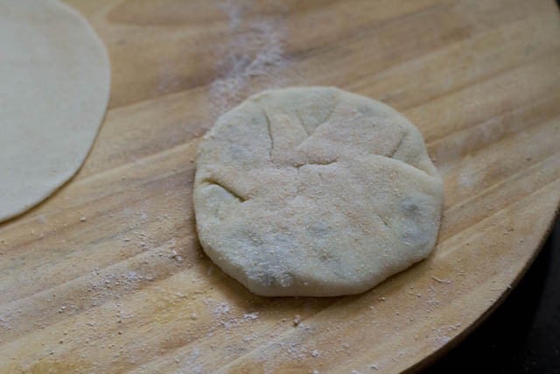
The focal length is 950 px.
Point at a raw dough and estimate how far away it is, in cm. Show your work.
Location: (315, 193)
Endpoints: (194, 187), (441, 198)
Size in pixels = √((441 − 194)² + (198 − 187)²) = 247 px
True size ≈ 9.8 cm
Distance from the camera = focal length × true size / size in pixels = 950 × 9.8 / 247 = 37.7 cm
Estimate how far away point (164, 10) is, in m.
0.46
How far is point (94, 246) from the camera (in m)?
0.38
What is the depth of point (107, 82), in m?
0.43
